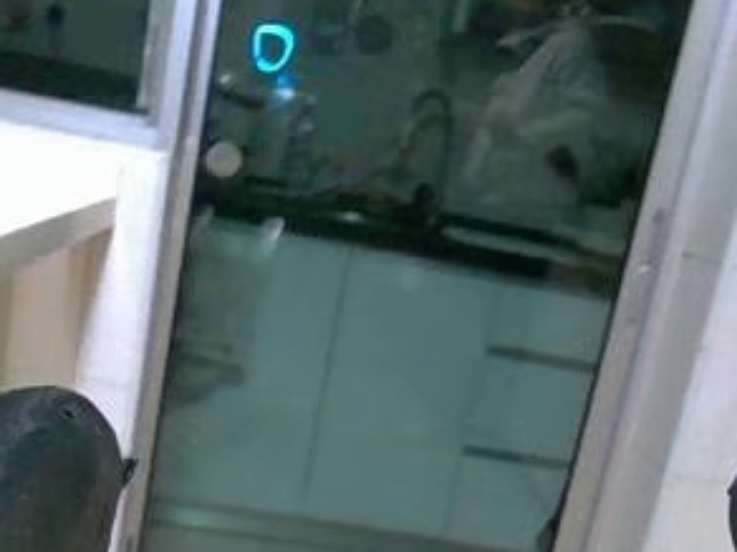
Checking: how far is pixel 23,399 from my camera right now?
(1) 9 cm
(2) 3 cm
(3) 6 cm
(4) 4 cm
1

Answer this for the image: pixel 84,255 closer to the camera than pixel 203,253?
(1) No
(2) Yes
2

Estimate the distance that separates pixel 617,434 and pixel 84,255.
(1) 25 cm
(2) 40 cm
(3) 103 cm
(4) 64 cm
4

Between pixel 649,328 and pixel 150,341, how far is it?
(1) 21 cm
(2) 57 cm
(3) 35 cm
2

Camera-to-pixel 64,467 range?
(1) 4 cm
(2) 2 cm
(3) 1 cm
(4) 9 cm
4

